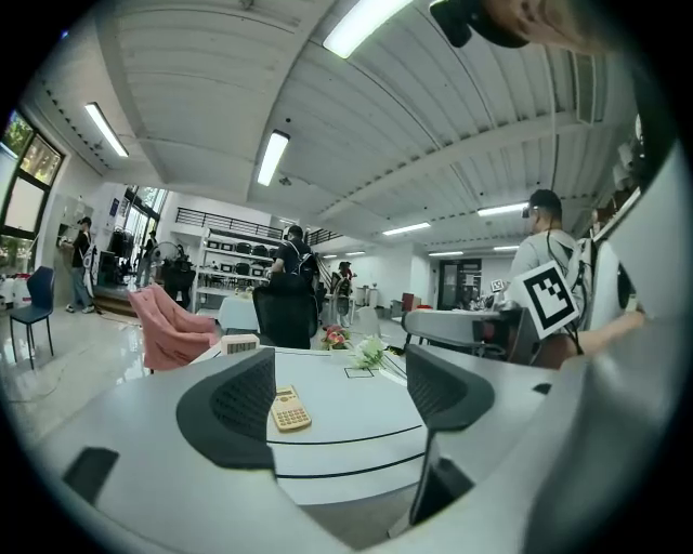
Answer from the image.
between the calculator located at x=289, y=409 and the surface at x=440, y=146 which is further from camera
surface at x=440, y=146
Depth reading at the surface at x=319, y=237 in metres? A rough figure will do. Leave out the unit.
5.7
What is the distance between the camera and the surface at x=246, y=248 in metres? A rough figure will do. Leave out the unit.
3.0
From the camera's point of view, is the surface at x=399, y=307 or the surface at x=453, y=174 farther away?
surface at x=399, y=307
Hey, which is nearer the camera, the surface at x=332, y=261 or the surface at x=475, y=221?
surface at x=475, y=221
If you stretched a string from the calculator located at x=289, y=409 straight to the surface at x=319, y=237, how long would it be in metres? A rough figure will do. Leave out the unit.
5.7
